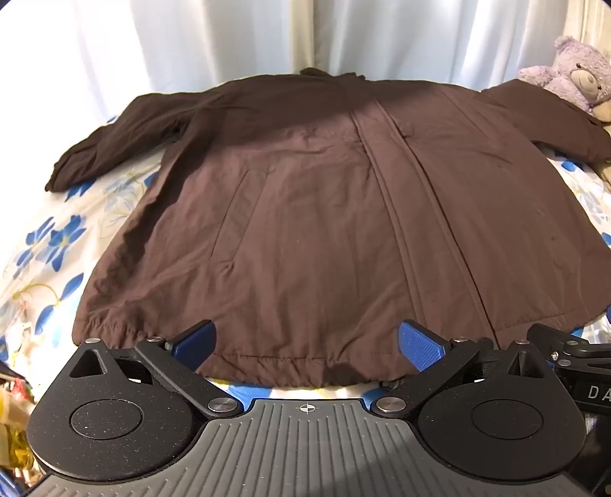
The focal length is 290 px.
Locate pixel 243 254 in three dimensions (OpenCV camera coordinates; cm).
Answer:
(-5.9, 0.7, 27.4)

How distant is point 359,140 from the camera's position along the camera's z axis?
38.2 cm

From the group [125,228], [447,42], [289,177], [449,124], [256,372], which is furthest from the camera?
[447,42]

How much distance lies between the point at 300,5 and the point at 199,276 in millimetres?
673

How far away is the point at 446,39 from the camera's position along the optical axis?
53.8cm

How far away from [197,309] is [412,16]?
790 millimetres

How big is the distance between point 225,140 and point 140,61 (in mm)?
539

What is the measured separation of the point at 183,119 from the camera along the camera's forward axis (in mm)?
433

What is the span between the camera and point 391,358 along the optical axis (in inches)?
8.22

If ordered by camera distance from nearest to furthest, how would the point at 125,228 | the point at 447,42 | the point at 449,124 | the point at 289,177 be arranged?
the point at 125,228 → the point at 289,177 → the point at 449,124 → the point at 447,42

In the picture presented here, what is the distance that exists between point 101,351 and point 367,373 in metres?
0.19

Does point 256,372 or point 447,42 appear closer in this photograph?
point 256,372

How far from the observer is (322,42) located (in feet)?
1.95

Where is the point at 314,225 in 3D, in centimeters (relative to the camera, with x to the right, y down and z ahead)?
(1.0, -2.3, 29.3)

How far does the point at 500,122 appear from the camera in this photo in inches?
16.29

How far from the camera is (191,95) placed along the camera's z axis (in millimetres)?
523

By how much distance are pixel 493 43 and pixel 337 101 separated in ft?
1.74

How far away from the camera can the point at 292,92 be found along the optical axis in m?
0.50

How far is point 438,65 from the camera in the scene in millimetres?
605

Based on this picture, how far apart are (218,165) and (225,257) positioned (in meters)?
0.15

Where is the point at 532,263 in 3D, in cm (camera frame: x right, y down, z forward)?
(25.0, 1.8, 24.0)

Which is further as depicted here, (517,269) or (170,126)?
(170,126)

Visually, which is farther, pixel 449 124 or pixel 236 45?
pixel 236 45
